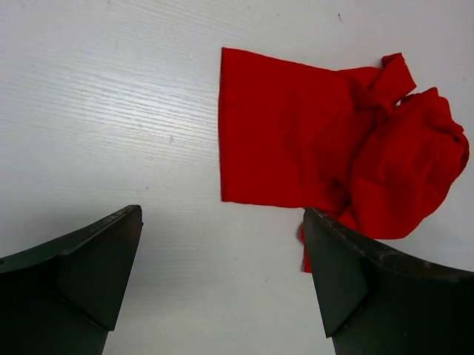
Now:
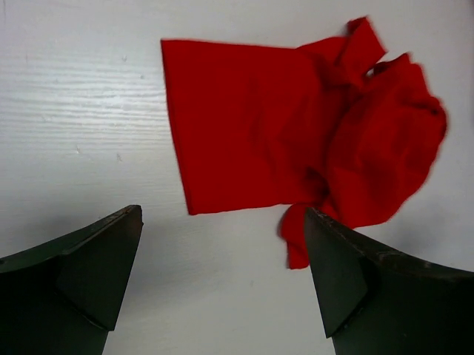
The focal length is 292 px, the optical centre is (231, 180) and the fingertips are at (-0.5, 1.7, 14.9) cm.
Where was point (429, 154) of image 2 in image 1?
[449, 174]
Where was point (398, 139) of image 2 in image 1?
[419, 158]
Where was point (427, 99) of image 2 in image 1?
[451, 125]
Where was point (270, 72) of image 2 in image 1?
[311, 88]
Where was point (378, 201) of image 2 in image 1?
[396, 216]
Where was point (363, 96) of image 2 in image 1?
[390, 118]
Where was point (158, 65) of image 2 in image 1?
[217, 68]
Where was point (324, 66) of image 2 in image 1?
[358, 90]
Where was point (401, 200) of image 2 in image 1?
[419, 218]
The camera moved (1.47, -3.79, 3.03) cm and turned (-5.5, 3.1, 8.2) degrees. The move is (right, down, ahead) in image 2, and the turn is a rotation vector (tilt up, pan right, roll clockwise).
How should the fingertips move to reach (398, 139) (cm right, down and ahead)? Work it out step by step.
In image 1: (419, 158)
Lens distortion: small
Without the rotation = (419, 158) rotated by (5.5, -3.1, -8.2) degrees = (393, 106)
Shift in y = 106 - 139 = -33 px
Pixels from centre = 106 - 180 = -74 px
Depth = (focal length × move down - pixels from centre × move ahead) / shift = (292 × (-3.79) - (-74) × 3.03) / (-33) = (-1106.68 - (-224.22)) / (-33) = -882.46 / (-33) = 26.7 cm
Right of the camera ≈ 15.4 cm
Down from the camera ≈ -3.8 cm
Offset = (right, down, depth) - fingertips = (15.4, -3.8, 26.7) - (-0.5, 1.7, 14.9) = (15.9, -5.5, 11.8) cm
Between the fingers? no
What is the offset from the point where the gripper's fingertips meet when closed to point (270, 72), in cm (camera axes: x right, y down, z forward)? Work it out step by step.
In image 1: (311, 88)
Lens distortion: small
Without the rotation = (311, 88) rotated by (5.5, -3.1, -8.2) degrees = (281, 48)
Shift in y = 48 - 72 = -24 px
Pixels from centre = 48 - 180 = -132 px
Depth = (focal length × move down - pixels from centre × move ahead) / shift = (292 × (-3.79) - (-132) × 3.03) / (-24) = (-1106.68 - (-399.96)) / (-24) = -706.72 / (-24) = 29.4 cm
Right of the camera ≈ 4.0 cm
Down from the camera ≈ -11.0 cm
Offset = (right, down, depth) - fingertips = (4.0, -11.0, 29.4) - (-0.5, 1.7, 14.9) = (4.5, -12.7, 14.5) cm
Between the fingers? no
